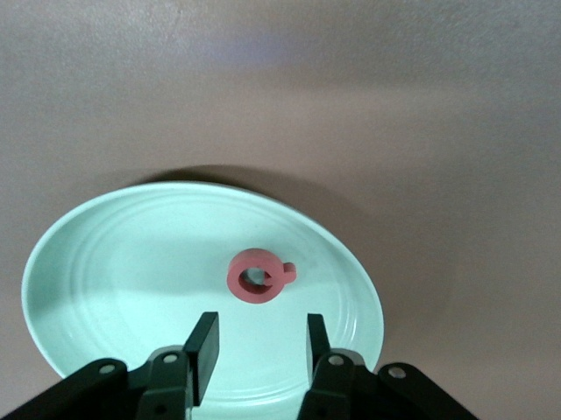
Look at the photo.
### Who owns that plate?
Can't tell from the photo.

### Of the two, the spot at pixel (298,128) and the point near (256,276), which is closest to the camera?
The spot at pixel (298,128), by the look of it.

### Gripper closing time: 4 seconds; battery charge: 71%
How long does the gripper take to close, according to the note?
It takes 4 seconds to close.

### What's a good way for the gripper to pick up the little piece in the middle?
Close the fingers gently on its outer sides and lift straight up.

### Estimate the extra distance from the camera to the spot at pixel (387,246) compared with the spot at pixel (223,28). Round it.
Looks like 0.05 meters.

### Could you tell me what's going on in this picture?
A black two-fingered gripper is reaching over a pale mint-green plate that holds a small pinkish-red ring with a tab on one side, all on a plain greyish-brown surface.

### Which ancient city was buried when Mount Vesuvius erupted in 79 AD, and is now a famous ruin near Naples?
That city was Pompeii.

